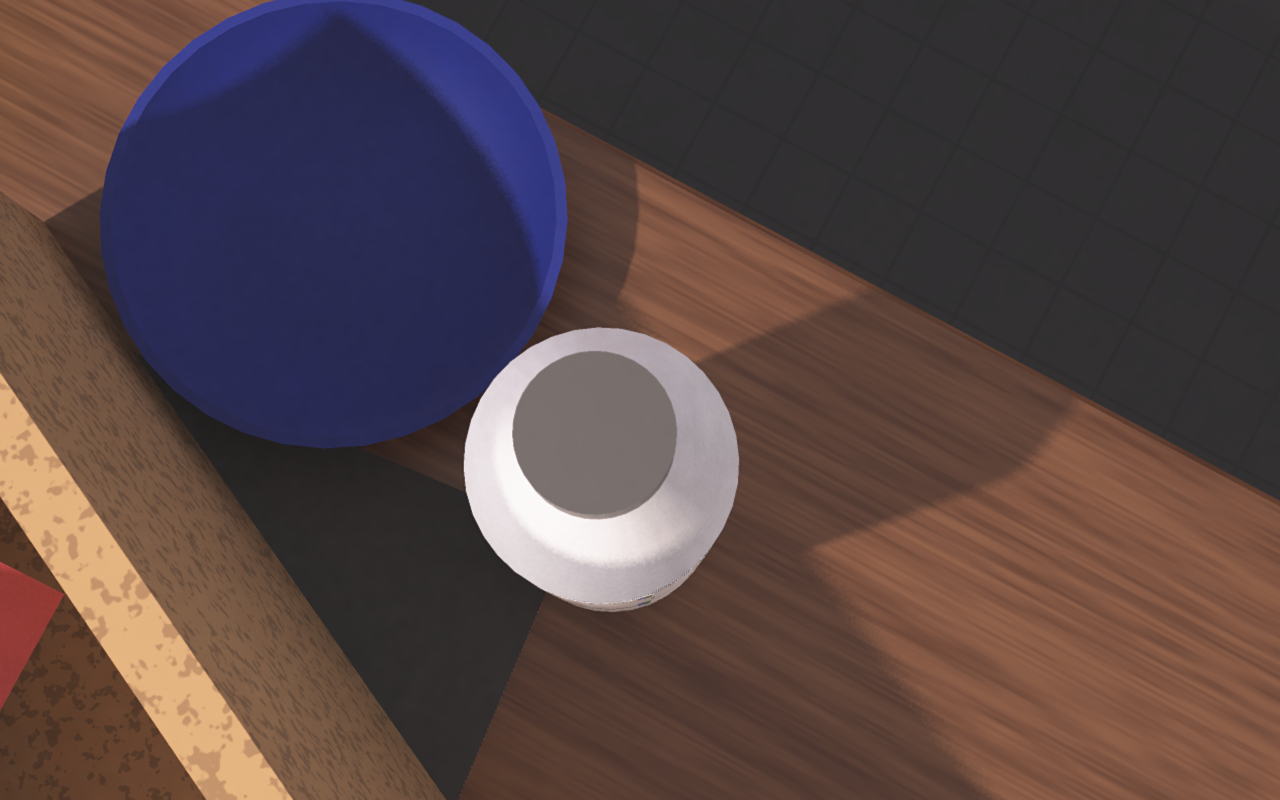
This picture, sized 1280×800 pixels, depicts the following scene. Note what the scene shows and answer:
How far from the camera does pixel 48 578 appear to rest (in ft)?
1.66

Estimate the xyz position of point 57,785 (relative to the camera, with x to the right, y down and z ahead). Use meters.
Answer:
(-0.161, 0.107, 0.499)

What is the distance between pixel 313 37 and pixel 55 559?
0.22 metres

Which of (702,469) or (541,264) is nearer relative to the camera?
(702,469)

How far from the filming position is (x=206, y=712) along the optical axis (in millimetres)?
337

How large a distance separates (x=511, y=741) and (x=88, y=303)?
17.0cm

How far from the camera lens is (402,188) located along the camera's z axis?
1.709 feet

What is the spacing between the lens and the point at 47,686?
0.50 meters

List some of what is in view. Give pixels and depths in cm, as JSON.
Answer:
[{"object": "bowl", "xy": [333, 220], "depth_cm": 52.0}]

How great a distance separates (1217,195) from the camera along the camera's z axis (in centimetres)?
127.1

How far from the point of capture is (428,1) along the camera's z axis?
1.29 metres

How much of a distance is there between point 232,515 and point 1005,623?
0.22 meters

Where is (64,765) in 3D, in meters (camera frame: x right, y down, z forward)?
(-0.160, 0.101, 0.500)

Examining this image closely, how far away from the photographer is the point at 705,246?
1.719ft

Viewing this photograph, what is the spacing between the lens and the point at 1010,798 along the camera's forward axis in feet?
1.65

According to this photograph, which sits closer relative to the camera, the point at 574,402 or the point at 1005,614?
the point at 574,402

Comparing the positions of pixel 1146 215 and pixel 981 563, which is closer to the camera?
pixel 981 563

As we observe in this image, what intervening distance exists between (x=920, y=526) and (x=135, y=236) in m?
0.23
